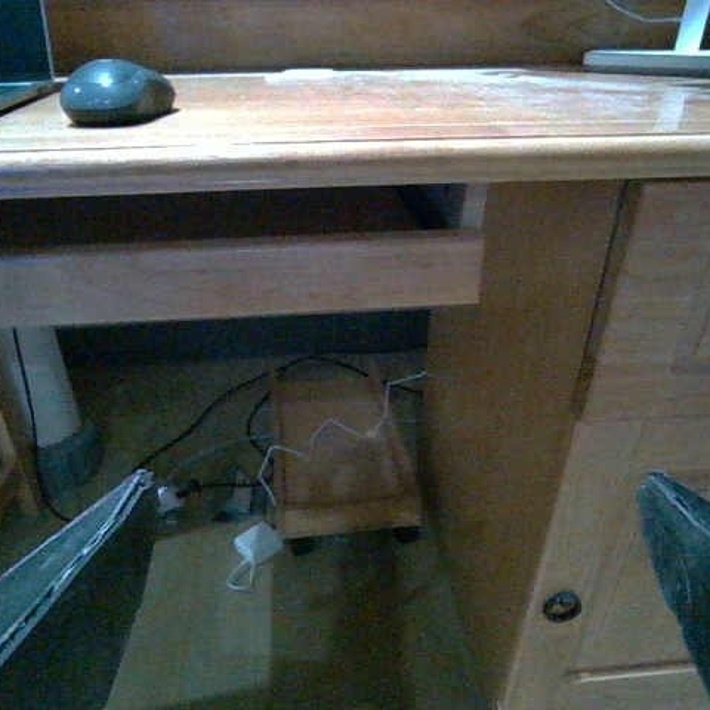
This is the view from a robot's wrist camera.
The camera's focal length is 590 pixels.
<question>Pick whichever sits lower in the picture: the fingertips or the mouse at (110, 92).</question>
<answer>The fingertips are lower in the picture.</answer>
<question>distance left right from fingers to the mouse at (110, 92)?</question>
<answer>Something like 6.3 inches to the left.</answer>
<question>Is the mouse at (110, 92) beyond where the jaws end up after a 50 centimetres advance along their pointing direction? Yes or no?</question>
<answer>No.</answer>
